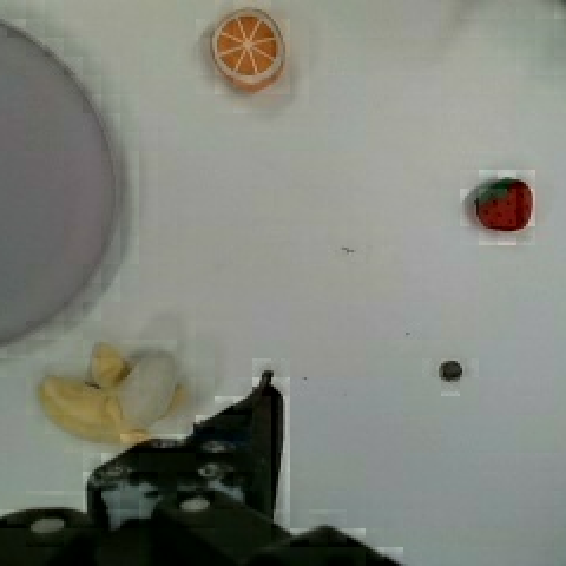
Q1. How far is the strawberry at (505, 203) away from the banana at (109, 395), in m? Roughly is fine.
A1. 0.30

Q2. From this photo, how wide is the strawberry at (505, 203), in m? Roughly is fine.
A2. 0.04

